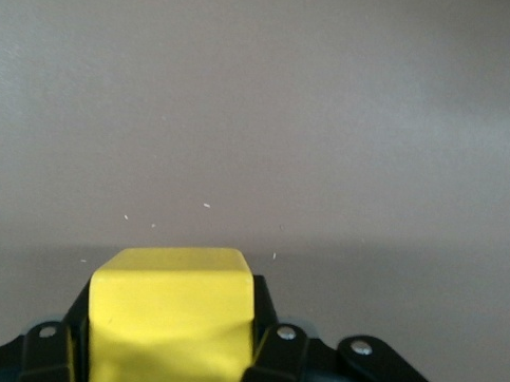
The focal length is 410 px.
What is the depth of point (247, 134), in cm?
24.1
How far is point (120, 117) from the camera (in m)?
0.237
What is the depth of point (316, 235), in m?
0.242
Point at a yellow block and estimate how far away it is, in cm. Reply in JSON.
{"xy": [173, 308], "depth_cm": 11.7}
